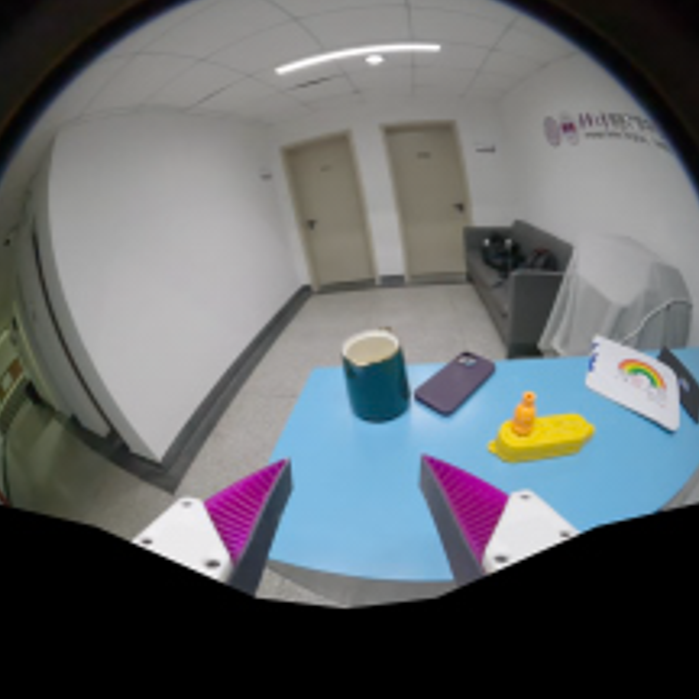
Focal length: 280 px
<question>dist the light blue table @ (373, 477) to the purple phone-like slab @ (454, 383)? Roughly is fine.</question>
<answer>Looks like 0.2 m.</answer>
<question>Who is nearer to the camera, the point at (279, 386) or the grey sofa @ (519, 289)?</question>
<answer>The grey sofa @ (519, 289) sits closer.</answer>
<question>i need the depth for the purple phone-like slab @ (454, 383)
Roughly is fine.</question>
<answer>Close to 0.5 m.</answer>
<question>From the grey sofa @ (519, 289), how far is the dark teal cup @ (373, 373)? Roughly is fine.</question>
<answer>Approximately 1.6 m.</answer>
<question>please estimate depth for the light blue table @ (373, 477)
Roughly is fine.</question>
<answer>Approximately 0.4 m.</answer>
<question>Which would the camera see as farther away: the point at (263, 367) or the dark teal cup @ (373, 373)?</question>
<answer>The more distant is the point at (263, 367).</answer>
